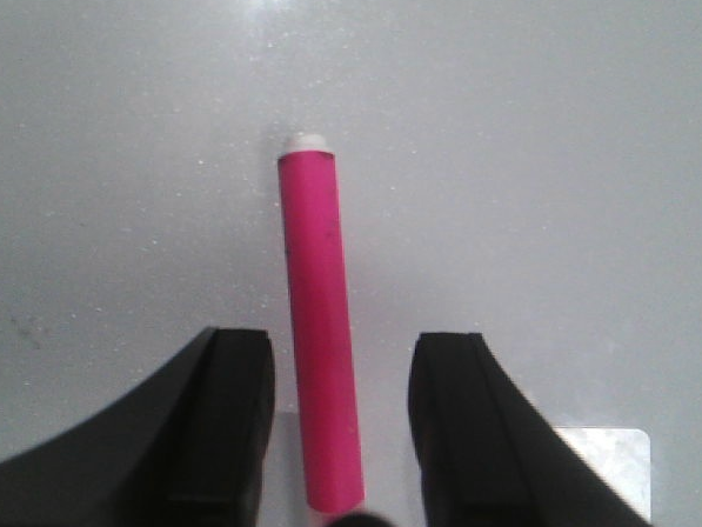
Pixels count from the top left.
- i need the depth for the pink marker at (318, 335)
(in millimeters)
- Maybe 154 mm.
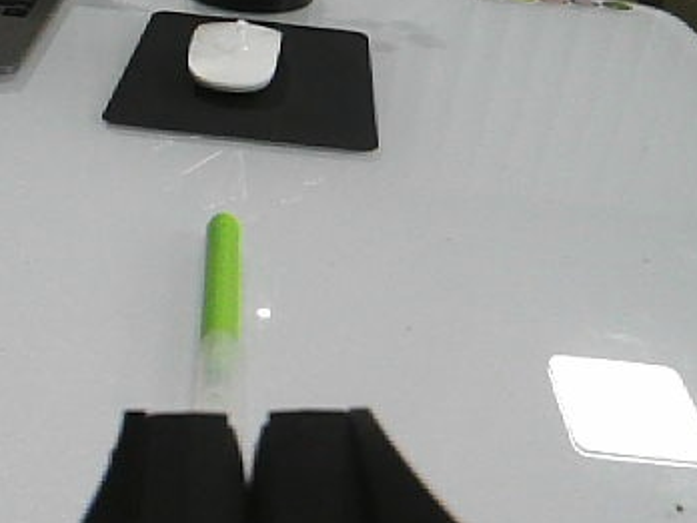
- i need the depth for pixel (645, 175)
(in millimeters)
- Maybe 600 mm.
